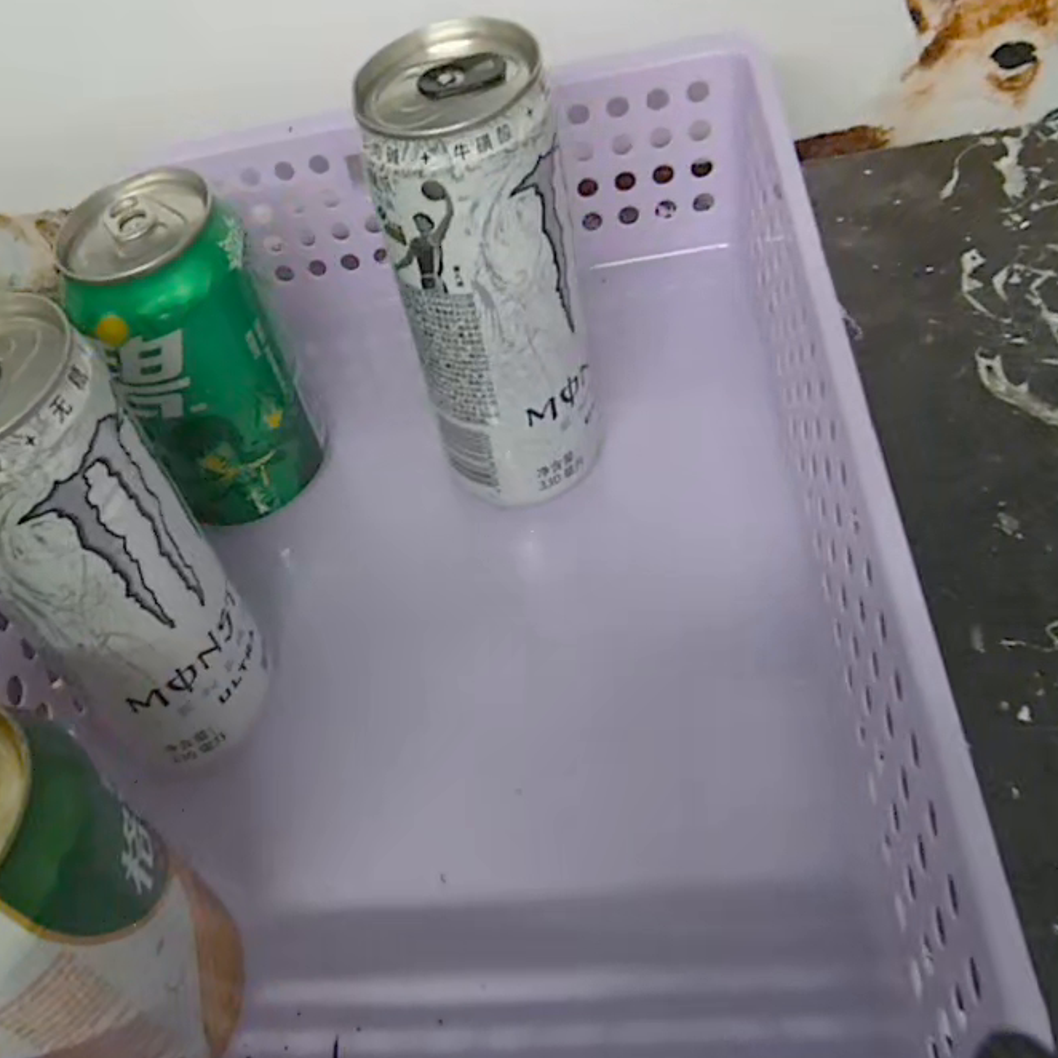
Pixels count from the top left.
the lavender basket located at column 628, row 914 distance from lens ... 29 cm
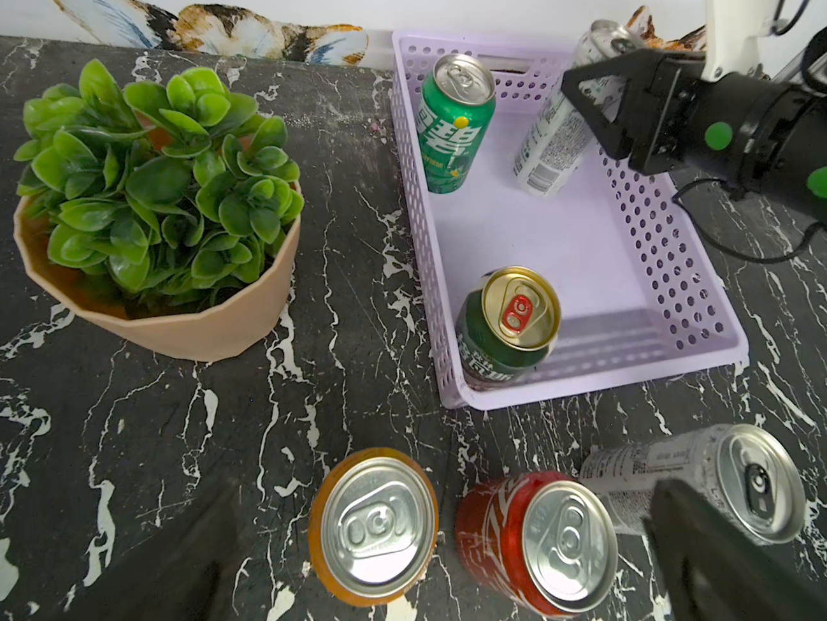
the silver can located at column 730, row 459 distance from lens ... 23 cm
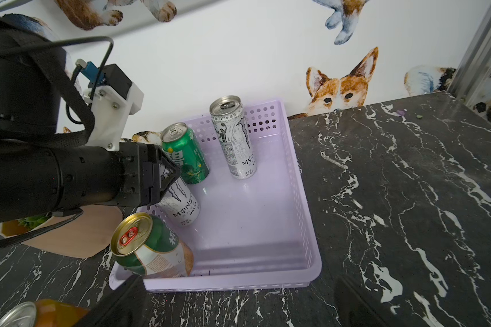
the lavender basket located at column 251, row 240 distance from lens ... 31 cm
